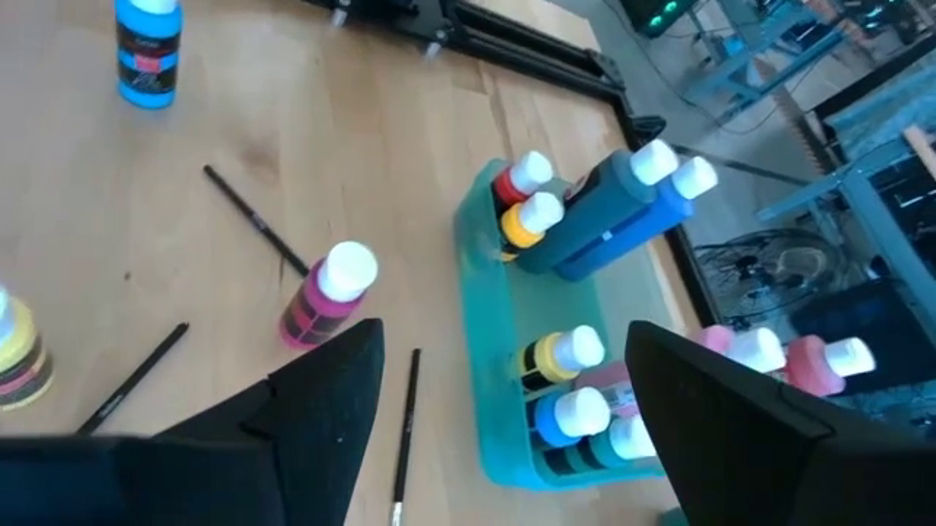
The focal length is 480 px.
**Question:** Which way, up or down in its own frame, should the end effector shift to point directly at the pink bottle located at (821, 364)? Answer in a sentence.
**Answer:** Move the gripper down.

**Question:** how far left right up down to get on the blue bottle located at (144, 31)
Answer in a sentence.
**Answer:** It needs 201mm to the left and 84mm up.

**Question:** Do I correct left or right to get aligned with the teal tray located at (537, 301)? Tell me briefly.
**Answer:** My answer: right.

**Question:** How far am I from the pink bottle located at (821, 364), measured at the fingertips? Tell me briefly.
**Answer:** Something like 403mm.

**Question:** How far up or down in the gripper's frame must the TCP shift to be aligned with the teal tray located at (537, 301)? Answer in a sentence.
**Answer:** Go 138mm down.

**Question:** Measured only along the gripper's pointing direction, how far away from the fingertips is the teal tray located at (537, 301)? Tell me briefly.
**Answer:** 307mm more.

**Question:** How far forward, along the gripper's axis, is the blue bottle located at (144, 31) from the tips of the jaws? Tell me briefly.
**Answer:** About 211mm.

